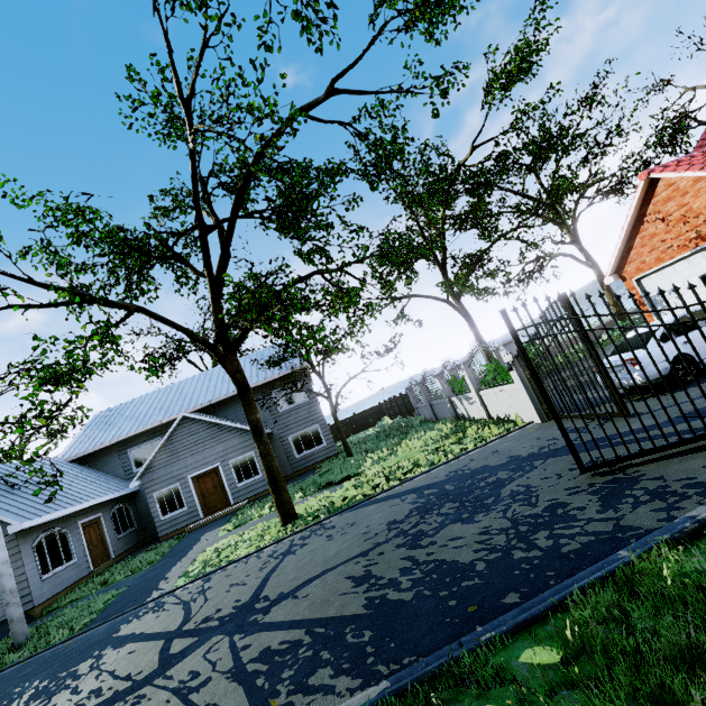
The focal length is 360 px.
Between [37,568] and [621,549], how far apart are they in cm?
1858

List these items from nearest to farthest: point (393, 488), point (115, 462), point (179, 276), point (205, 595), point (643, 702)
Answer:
point (643, 702) → point (205, 595) → point (393, 488) → point (179, 276) → point (115, 462)

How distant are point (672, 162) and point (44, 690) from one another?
21473mm

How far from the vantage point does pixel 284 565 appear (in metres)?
7.59

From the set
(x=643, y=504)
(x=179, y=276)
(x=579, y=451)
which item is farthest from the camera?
(x=179, y=276)

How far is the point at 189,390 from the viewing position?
2476 cm

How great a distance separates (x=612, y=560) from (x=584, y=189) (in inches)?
949

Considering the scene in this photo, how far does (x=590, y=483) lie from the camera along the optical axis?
5.41m

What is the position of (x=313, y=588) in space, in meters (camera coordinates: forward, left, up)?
(5.84, 0.65, -3.86)

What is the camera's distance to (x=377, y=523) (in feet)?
25.2

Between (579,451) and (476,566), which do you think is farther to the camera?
(579,451)

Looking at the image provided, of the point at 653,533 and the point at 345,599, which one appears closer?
the point at 653,533

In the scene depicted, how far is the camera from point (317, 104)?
410 inches

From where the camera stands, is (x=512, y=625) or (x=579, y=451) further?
(x=579, y=451)

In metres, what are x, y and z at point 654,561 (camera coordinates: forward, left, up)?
(3.31, -2.79, -1.94)

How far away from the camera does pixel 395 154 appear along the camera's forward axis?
11874 millimetres

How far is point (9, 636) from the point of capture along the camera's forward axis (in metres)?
11.5

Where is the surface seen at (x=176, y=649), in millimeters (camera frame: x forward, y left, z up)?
(5767, 2847, -4786)

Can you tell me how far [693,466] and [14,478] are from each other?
22321 mm

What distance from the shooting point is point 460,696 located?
2.83 meters

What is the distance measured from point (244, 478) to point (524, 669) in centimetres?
1796

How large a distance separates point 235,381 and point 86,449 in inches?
622

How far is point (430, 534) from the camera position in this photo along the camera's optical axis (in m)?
6.00
